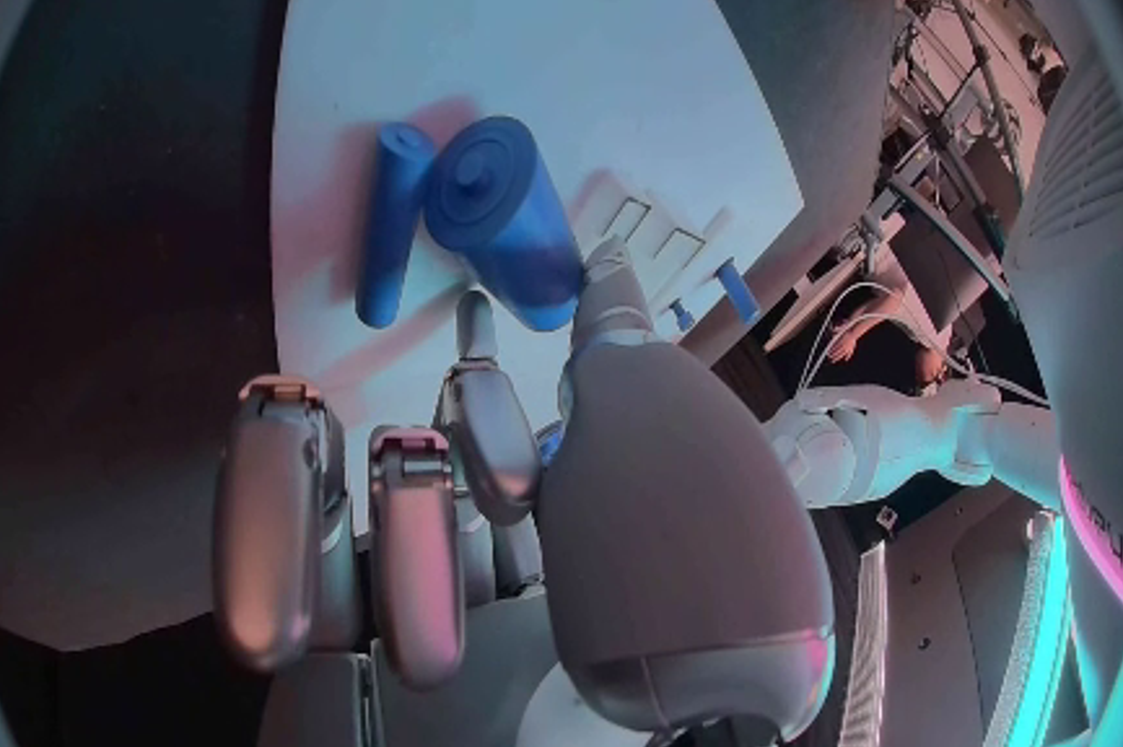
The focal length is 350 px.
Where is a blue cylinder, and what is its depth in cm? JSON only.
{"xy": [403, 156], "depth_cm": 7.2}
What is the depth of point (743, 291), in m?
0.240
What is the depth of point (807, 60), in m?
0.124
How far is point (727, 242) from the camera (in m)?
0.234
